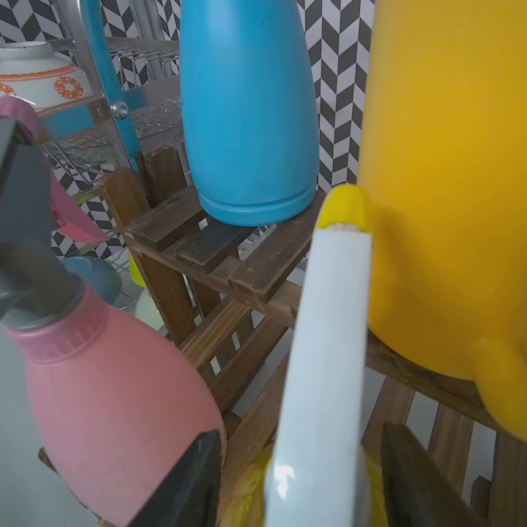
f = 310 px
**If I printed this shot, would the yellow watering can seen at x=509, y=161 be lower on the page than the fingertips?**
No.

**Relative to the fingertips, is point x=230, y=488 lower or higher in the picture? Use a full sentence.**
Point x=230, y=488 is lower in the picture.

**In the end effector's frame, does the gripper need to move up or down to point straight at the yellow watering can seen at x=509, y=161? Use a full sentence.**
For pointing at the yellow watering can seen at x=509, y=161, the required vertical shift in the tool frame is up.

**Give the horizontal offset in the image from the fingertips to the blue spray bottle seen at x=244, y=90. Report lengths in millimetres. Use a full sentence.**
The arm's lateral step to align the jaws with the blue spray bottle seen at x=244, y=90 is 22 millimetres to the left.

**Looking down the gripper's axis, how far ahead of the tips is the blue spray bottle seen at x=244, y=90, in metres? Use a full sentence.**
In the pointing direction, the distance still to close between the jaws and the blue spray bottle seen at x=244, y=90 is 0.110 metres.

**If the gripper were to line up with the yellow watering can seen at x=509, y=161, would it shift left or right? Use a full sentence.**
The side of the gripper that the yellow watering can seen at x=509, y=161 is on is the right.

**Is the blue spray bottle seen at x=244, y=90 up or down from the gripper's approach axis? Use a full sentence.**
In the gripper frame, the vertical direction toward the blue spray bottle seen at x=244, y=90 is up.

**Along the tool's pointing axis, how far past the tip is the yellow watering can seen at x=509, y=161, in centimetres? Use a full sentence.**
The fingertips would come level with the yellow watering can seen at x=509, y=161 after a forward move of 2.0 centimetres.

